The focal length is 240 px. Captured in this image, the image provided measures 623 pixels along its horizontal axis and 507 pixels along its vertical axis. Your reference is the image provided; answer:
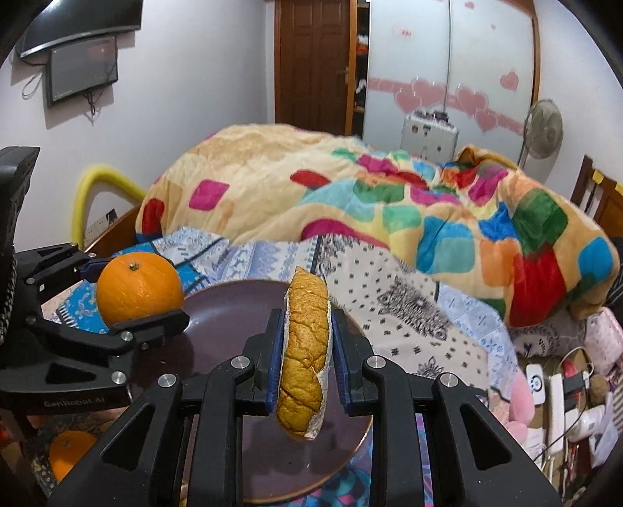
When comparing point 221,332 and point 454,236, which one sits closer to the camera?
point 221,332

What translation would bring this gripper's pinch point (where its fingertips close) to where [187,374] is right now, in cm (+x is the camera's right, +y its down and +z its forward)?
(-9.7, 5.8, 3.6)

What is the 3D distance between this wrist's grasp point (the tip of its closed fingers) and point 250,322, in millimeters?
98

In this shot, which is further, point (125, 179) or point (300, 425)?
point (125, 179)

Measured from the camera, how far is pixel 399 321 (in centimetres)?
21.8

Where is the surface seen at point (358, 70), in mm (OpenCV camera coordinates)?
(410, -1438, 1392)

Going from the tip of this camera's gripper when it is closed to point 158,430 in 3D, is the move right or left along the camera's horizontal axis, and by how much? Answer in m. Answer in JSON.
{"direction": "left", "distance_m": 0.040}

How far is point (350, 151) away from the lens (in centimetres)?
73.4

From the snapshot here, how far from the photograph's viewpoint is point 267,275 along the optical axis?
1.158 feet

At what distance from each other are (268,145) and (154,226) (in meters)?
0.401

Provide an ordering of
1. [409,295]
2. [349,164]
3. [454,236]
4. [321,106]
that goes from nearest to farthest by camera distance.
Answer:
1. [409,295]
2. [454,236]
3. [349,164]
4. [321,106]

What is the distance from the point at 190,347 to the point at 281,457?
121 millimetres

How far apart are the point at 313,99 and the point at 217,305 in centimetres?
253.6

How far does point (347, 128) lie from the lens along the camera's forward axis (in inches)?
65.95

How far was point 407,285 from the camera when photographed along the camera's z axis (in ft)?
0.892

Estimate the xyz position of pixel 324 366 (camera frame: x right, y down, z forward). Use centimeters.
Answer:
(0.8, 4.2, 8.9)

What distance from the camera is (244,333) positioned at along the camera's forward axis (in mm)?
202

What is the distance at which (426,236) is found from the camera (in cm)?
39.3

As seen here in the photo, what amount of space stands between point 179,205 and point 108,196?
859mm

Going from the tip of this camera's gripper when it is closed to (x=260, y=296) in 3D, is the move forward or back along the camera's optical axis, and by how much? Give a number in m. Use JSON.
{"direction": "forward", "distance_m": 0.097}

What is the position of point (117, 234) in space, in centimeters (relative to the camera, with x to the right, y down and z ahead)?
(-53.2, -6.9, 53.1)

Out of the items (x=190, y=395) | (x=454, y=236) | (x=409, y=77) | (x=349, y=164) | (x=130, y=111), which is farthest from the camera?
(x=409, y=77)

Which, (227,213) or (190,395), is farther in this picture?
(227,213)

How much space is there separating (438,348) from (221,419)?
195 millimetres

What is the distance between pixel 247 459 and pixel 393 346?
0.147 m

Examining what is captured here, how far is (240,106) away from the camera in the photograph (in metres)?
1.855

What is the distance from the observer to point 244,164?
577mm
